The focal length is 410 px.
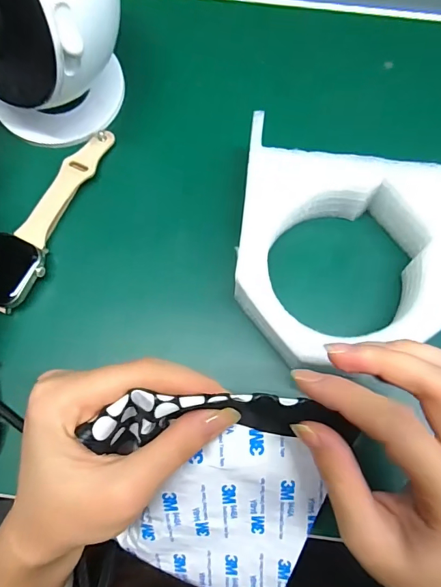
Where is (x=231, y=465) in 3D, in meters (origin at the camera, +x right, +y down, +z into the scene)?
(0.005, 0.077, 0.174)

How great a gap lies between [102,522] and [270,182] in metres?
0.188

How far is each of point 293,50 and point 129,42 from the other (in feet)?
0.461

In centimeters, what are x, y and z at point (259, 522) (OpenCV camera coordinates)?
(1.9, 11.3, 18.9)

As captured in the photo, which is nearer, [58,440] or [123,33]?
[58,440]

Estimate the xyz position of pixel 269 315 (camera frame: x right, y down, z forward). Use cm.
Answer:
(2.6, 1.3, 21.2)

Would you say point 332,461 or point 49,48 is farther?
point 49,48

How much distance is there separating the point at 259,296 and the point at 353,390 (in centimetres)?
8.2

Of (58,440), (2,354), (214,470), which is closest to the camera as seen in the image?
(58,440)

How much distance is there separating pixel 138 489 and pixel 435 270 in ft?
0.595

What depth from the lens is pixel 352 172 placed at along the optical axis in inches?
9.45

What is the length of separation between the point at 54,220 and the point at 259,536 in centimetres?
21.8

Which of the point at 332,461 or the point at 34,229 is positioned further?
the point at 34,229

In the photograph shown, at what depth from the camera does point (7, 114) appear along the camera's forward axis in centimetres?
29.1

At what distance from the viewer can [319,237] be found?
25.9cm

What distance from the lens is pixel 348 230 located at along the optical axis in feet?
0.861

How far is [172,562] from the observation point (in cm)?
20.1

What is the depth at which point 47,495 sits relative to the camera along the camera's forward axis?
0.150 meters

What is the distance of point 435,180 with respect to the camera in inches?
9.17

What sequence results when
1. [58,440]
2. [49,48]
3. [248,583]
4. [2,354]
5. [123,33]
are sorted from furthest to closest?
1. [123,33]
2. [2,354]
3. [49,48]
4. [248,583]
5. [58,440]

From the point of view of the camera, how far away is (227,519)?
0.187m

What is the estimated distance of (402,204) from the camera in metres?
0.238

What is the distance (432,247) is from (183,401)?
160mm
